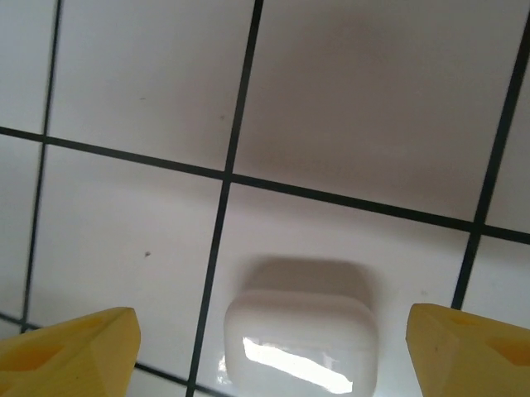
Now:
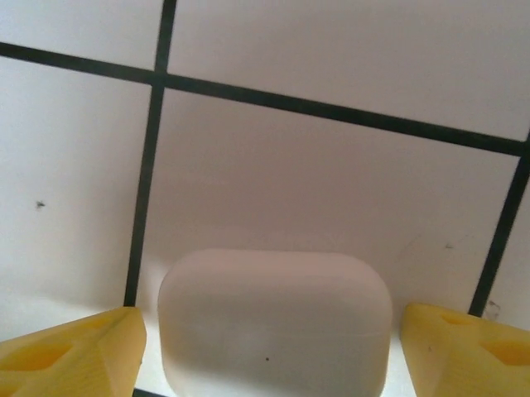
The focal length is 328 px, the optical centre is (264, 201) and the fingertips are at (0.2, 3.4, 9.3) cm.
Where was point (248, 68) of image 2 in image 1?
[283, 171]
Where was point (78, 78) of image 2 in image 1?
[177, 175]
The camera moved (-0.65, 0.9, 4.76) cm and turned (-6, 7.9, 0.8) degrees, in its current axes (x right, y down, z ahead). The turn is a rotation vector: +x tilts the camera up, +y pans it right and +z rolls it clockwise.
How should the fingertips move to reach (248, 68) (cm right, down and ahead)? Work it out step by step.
Match in image 1: (283, 171)
Lens distortion: small
Corrected for the turn = (283, 171) rotated by (6, -7.9, -0.8) degrees = (237, 136)
Disparity in y = 136 - 68 = 68 px
Pixels from centre = 136 - 201 = -65 px
Depth = (focal length * move down - pixels from centre * move ahead) / disparity = (328 * 0.9 - (-65) * 4.76) / 68 = (295.2 - (-309.4)) / 68 = 604.6 / 68 = 8.9 cm
Right of the camera = (x - centre x) * depth / focal length = (248 - 264) * 8.9 / 328 = -0.4 cm
Down from the camera = (y - centre y) * depth / focal length = (68 - 201) * 8.9 / 328 = -3.6 cm
From the fingertips = (right, down, depth) - fingertips = (-0.4, -3.6, 8.9) - (0.2, 3.4, 9.3) = (-0.6, -7.0, -0.4) cm
Would closing now pinch that exact spot? no
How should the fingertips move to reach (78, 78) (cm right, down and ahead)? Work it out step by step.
Match in image 1: (177, 175)
Lens distortion: small
Corrected for the turn = (177, 175) rotated by (6, -7.9, -0.8) degrees = (124, 139)
Disparity in y = 139 - 78 = 61 px
Pixels from centre = 139 - 201 = -62 px
Depth = (focal length * move down - pixels from centre * move ahead) / disparity = (328 * 0.9 - (-62) * 4.76) / 61 = (295.2 - (-295.12)) / 61 = 590.32 / 61 = 9.7 cm
Right of the camera = (x - centre x) * depth / focal length = (78 - 264) * 9.7 / 328 = -5.5 cm
Down from the camera = (y - centre y) * depth / focal length = (78 - 201) * 9.7 / 328 = -3.6 cm
From the fingertips = (right, down, depth) - fingertips = (-5.5, -3.6, 9.7) - (0.2, 3.4, 9.3) = (-5.7, -7.0, 0.4) cm
Would closing now pinch that exact spot? no
